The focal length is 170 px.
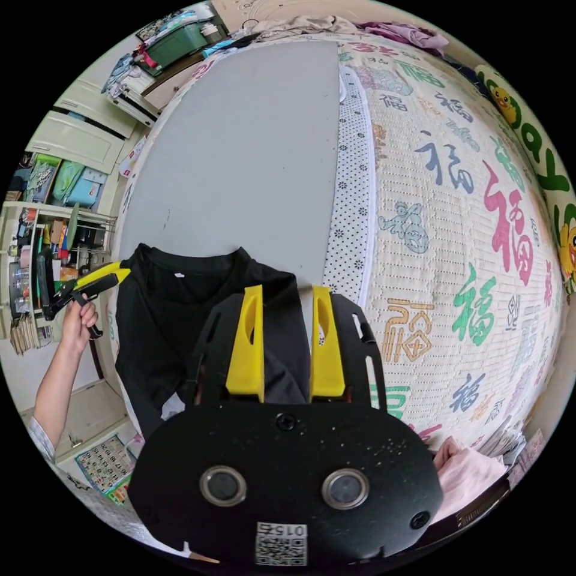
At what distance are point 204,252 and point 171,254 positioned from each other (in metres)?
0.06

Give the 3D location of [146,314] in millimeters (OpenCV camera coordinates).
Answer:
(-240, 36, 221)

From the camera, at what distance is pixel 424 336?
0.526ft

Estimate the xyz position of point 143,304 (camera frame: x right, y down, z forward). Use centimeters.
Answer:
(-24.7, 2.0, 22.1)

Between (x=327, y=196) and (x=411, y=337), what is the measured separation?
0.623 ft

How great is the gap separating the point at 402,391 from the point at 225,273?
0.27 metres

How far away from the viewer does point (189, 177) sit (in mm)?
204

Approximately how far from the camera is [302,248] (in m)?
0.18

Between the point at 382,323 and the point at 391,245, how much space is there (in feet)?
0.29

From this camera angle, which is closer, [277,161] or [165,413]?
[277,161]

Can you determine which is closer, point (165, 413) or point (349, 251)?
point (349, 251)

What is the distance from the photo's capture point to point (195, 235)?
0.20m

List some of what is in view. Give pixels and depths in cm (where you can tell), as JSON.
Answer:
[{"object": "quilted bed cover", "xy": [450, 240]}, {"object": "grey board", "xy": [252, 150], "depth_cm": 18.3}, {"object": "shirt", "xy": [167, 311], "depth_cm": 21.4}]

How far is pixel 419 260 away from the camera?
0.16m

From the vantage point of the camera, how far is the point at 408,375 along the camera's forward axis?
16.7 centimetres

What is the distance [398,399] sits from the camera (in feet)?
0.56

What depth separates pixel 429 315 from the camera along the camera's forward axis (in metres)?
0.16
